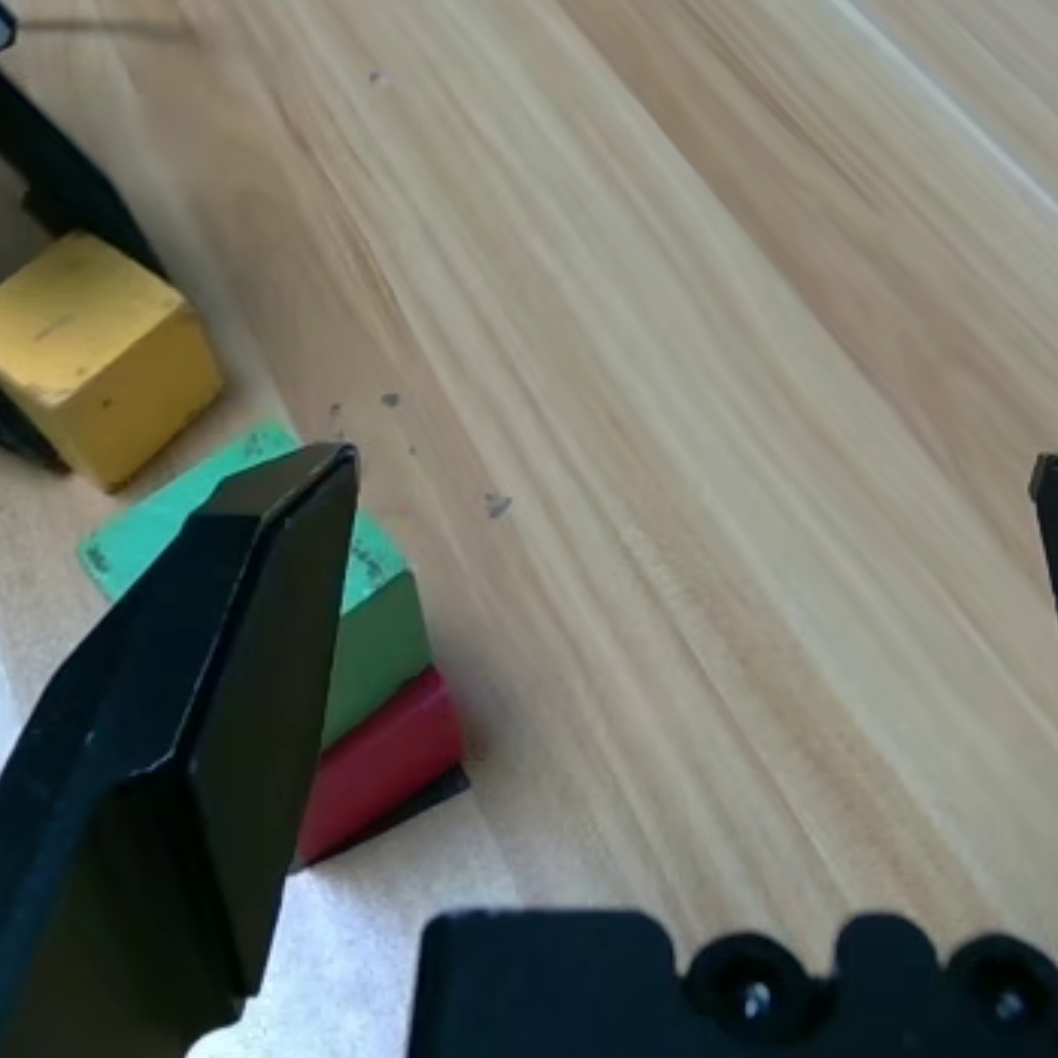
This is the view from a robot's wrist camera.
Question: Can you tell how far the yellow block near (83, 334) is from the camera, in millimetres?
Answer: The yellow block near (83, 334) is at a depth of 278 millimeters.

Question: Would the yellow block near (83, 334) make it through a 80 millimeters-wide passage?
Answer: Yep.

